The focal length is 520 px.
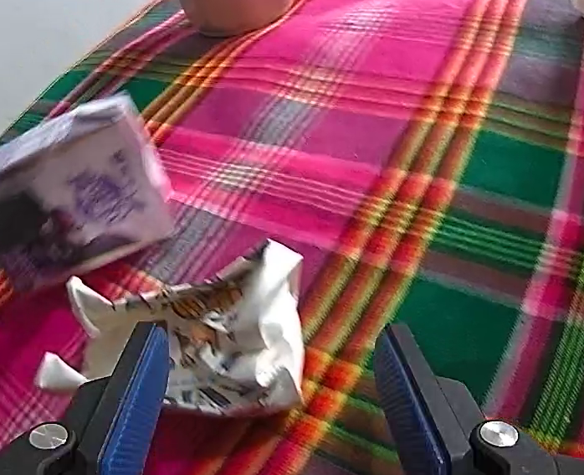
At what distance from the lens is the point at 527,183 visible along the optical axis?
174mm

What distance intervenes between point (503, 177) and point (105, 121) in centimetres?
14.3

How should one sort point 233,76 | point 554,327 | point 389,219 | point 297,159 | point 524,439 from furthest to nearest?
point 233,76
point 297,159
point 389,219
point 554,327
point 524,439

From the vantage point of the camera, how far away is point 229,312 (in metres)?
0.142

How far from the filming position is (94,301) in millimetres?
148

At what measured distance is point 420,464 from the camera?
8.4 centimetres

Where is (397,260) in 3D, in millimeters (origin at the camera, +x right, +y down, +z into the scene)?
(35, 8, 169)

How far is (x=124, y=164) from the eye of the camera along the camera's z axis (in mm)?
174

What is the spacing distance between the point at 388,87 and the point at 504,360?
0.140 metres

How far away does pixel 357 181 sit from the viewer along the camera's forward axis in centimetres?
19.7

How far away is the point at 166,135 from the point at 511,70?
0.171 meters

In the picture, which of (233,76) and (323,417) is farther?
(233,76)

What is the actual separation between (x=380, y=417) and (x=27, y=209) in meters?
0.135

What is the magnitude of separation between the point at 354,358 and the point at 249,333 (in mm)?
36

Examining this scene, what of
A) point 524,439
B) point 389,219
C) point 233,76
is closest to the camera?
point 524,439

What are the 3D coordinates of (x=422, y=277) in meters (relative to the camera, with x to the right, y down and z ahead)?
(0.042, 0.013, 0.162)

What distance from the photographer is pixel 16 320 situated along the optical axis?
0.194m

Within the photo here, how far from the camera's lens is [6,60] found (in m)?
0.973

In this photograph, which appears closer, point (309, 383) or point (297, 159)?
point (309, 383)

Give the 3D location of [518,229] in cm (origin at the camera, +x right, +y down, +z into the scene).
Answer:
(7.7, -0.2, 16.3)

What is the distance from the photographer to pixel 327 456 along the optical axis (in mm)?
134

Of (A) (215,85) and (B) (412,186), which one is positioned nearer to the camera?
(B) (412,186)

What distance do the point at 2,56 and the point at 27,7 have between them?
12.3 cm
